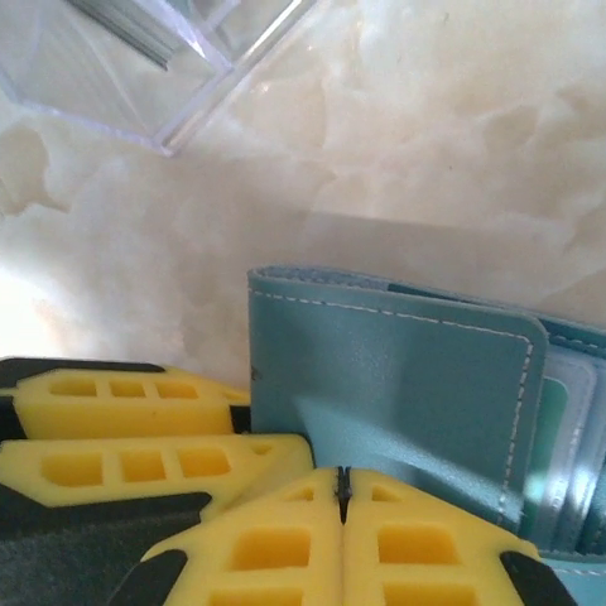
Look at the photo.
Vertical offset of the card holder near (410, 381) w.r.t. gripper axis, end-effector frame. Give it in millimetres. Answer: Up by 18 millimetres
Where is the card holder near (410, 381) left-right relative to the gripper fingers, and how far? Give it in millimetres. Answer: Right by 13 millimetres
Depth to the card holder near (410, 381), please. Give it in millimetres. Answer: 96 millimetres
